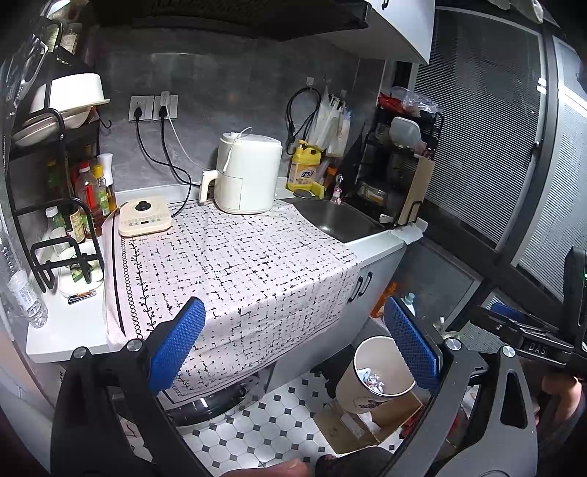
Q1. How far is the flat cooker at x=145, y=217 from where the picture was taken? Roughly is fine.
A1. about 57 cm

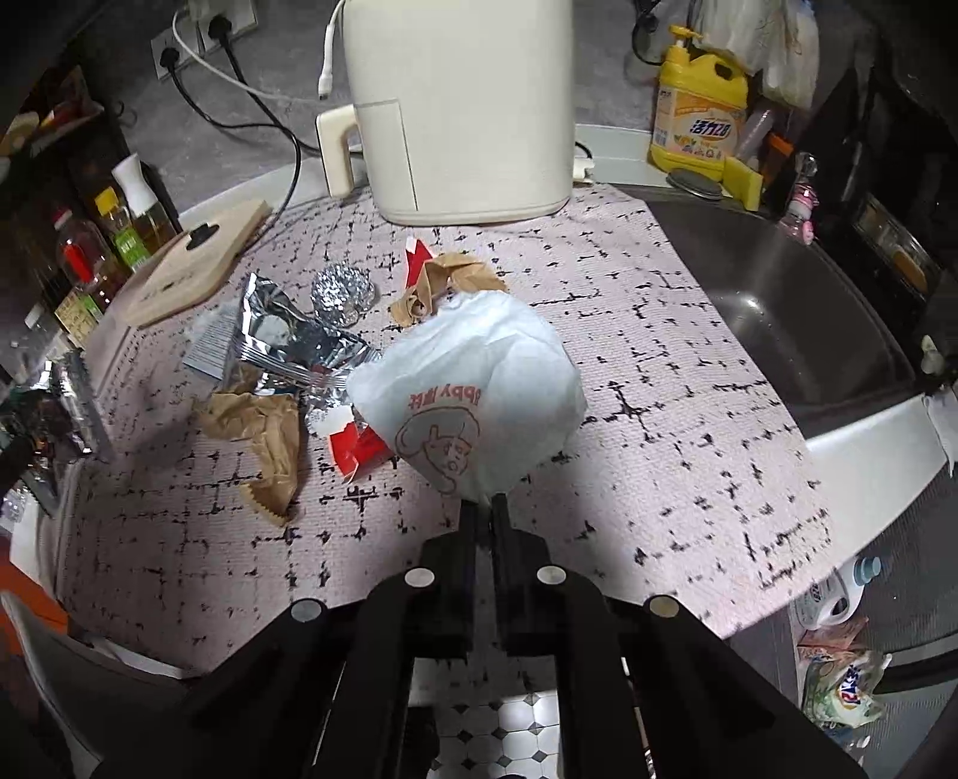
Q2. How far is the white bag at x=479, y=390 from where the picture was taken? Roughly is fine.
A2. about 12 cm

